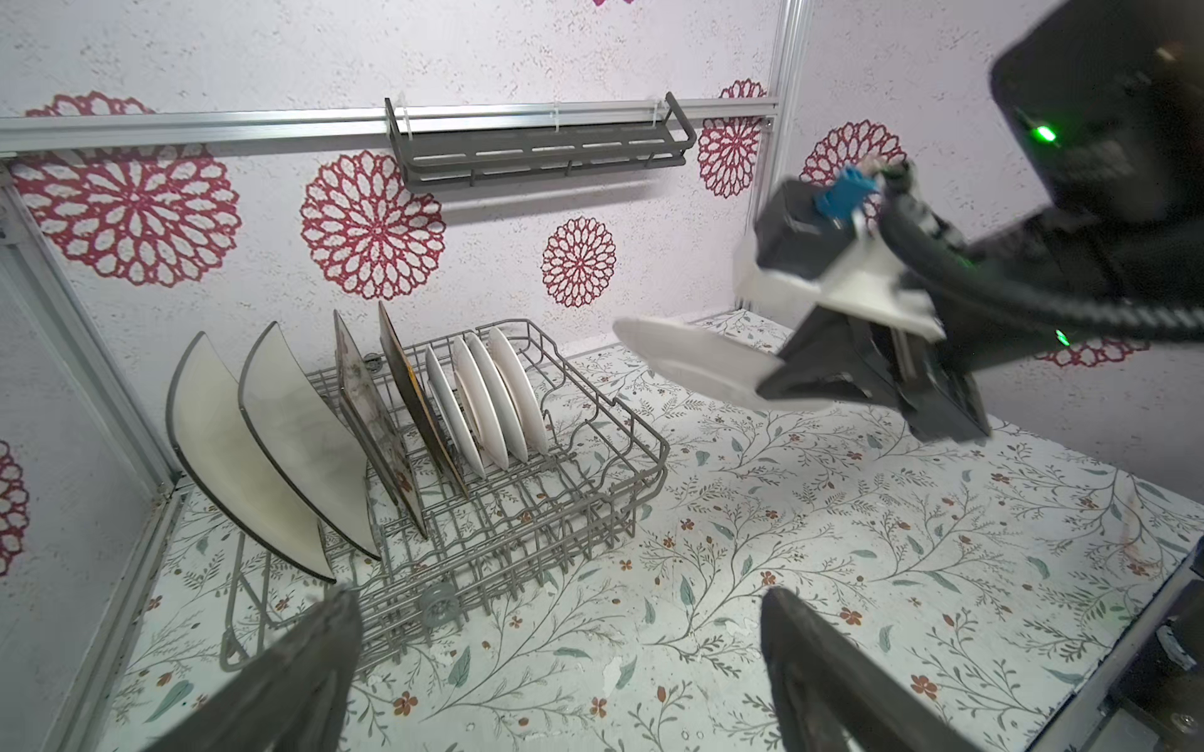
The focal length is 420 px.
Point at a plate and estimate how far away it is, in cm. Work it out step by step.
Location: (499, 395)
Endpoints: (474, 333), (523, 461)
Apparent span = sqrt((523 - 474)**2 + (461 - 333)**2) = 137 px
True span ~ 16.3 cm
Depth = focal length * true span / apparent span = 420 * 16.3 / 137 = 50.0 cm
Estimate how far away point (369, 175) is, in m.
0.627
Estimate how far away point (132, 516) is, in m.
0.576
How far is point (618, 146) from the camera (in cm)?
69.8
